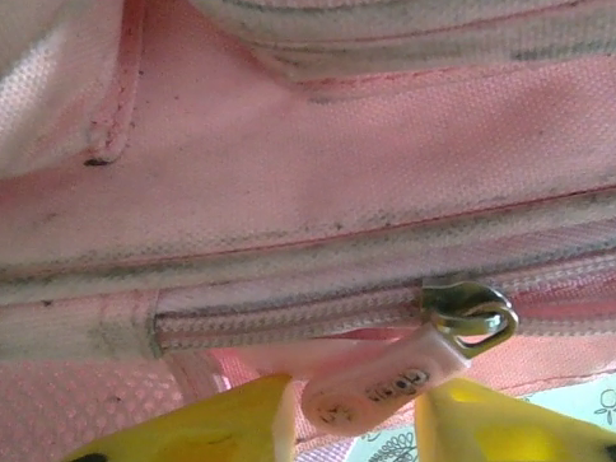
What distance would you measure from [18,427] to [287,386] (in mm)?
47

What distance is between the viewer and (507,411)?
73mm

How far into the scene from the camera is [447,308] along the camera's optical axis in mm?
73

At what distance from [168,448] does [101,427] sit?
0.023 m

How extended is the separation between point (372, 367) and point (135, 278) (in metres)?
0.040

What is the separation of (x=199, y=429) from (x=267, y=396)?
13 mm

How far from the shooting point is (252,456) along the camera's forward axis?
0.067 metres

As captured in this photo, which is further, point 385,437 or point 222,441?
point 385,437

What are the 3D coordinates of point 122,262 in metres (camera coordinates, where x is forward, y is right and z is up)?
(0.079, -0.029, -0.005)

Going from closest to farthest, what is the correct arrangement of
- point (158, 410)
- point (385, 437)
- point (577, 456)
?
point (577, 456), point (158, 410), point (385, 437)

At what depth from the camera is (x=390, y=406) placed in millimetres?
85

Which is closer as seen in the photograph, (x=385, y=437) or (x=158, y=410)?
(x=158, y=410)

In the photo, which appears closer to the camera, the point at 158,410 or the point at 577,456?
the point at 577,456

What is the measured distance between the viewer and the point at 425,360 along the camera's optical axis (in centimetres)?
7.6

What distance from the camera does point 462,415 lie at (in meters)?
0.072

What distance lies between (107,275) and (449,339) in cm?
5.4

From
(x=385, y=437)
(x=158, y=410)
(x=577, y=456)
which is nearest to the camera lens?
(x=577, y=456)

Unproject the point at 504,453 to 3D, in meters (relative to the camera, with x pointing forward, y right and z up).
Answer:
(0.073, 0.030, -0.033)

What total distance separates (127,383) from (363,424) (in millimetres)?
42

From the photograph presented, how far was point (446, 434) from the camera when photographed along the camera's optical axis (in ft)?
0.223

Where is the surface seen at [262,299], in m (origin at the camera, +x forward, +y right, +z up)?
(0.078, -0.007, -0.011)

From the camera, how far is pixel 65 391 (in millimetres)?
89

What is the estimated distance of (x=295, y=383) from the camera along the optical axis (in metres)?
0.091
